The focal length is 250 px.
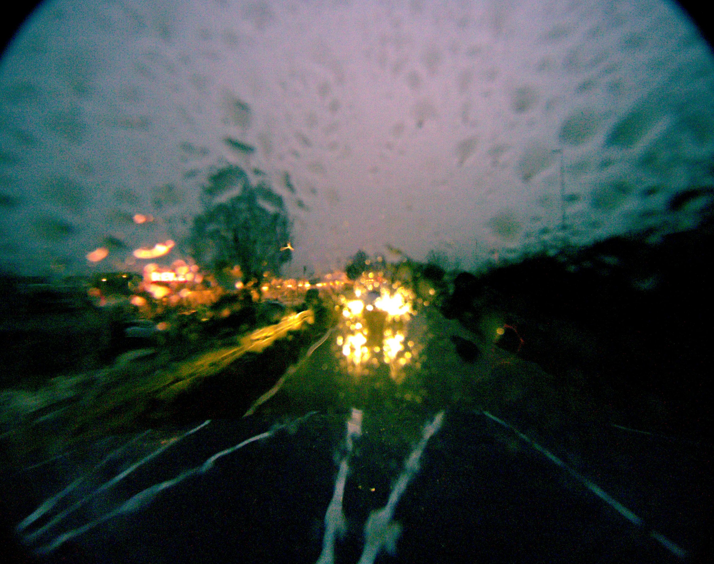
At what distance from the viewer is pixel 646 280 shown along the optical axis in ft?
8.39

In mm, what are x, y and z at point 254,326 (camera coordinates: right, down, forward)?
(-9261, 3732, 22400)

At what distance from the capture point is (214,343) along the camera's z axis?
15.8m

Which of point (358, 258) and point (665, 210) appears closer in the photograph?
point (665, 210)

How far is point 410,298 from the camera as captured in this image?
56.6m

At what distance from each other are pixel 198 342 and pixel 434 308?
15666 mm

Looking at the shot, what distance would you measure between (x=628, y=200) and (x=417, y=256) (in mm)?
67014

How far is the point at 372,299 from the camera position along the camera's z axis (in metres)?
10.1

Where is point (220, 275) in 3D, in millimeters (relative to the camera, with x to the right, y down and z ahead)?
(-5515, -369, 10028)

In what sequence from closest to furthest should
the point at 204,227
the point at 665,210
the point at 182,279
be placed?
the point at 665,210 < the point at 204,227 < the point at 182,279

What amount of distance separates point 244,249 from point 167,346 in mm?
10337

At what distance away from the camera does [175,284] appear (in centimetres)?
4064

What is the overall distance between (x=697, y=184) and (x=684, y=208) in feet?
0.94

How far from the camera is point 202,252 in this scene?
10806 mm

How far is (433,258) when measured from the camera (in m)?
17.4

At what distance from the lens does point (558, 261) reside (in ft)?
61.3

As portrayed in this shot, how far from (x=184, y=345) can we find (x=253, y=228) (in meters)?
10.4

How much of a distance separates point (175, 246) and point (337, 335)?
7.41 m

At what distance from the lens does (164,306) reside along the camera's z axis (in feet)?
128

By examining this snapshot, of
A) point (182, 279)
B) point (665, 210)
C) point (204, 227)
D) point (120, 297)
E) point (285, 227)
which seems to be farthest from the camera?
point (182, 279)

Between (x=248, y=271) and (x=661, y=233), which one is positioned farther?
(x=248, y=271)

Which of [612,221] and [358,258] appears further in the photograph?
[358,258]

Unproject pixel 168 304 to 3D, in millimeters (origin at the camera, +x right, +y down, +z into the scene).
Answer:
(-30087, 3098, 39806)
